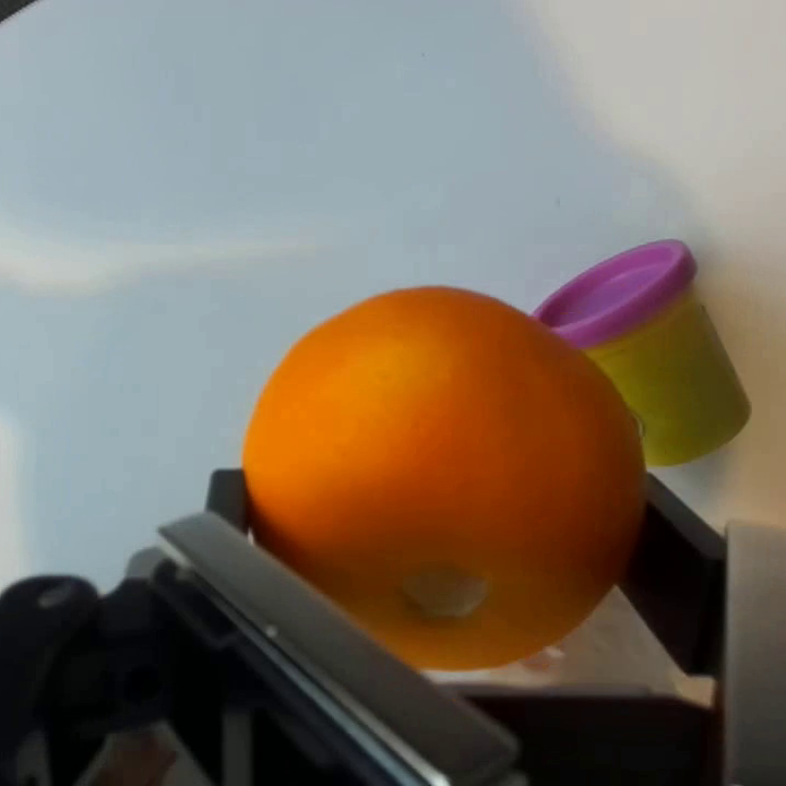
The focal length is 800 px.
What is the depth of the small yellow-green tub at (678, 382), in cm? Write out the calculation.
Actual size: about 6.7 cm
Edges: (597, 264), (731, 439)
Apparent size = sqrt((731 - 597)^2 + (439 - 264)^2) = 220 px
Distance from the camera = focal length * actual size / apparent size = 800 * 6.7 / 220 = 24.4 cm
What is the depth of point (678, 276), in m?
0.225
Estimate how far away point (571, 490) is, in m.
0.130
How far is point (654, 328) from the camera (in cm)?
22.5
